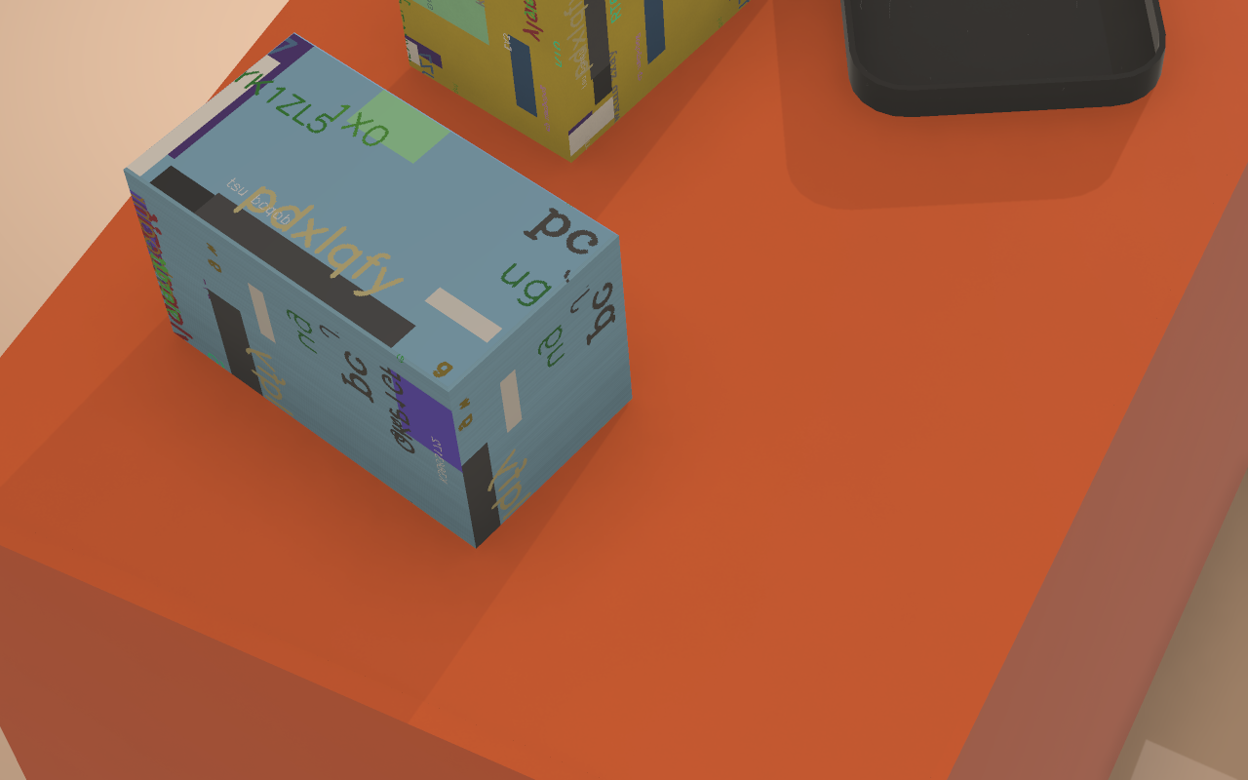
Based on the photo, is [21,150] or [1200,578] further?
[21,150]

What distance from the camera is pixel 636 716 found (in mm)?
694

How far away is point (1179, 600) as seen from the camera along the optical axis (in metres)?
1.096

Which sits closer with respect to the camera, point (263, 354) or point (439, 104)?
point (263, 354)

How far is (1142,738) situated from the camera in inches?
43.12

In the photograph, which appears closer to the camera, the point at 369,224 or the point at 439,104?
the point at 369,224

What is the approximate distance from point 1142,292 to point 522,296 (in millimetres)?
202

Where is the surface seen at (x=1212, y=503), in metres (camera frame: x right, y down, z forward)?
(0.248, 0.048, 1.082)

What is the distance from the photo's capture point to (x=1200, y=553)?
3.648 feet

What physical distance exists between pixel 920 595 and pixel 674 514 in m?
0.074

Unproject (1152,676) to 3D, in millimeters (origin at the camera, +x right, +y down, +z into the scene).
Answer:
(228, 123, 1107)

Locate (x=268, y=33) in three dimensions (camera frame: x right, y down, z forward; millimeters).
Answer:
(-119, -119, 857)

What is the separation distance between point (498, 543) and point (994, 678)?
144 millimetres

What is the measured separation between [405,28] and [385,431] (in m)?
0.171

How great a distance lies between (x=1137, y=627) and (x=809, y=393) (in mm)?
279

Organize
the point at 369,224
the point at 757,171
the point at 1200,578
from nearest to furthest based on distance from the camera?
1. the point at 369,224
2. the point at 757,171
3. the point at 1200,578

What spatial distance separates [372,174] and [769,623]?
166 mm

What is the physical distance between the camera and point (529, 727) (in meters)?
0.693

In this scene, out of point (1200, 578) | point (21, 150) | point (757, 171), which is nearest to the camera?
point (757, 171)

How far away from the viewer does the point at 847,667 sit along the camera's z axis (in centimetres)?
70.0

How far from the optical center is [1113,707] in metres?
1.004

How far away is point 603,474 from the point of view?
742 mm

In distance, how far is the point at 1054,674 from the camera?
804 millimetres
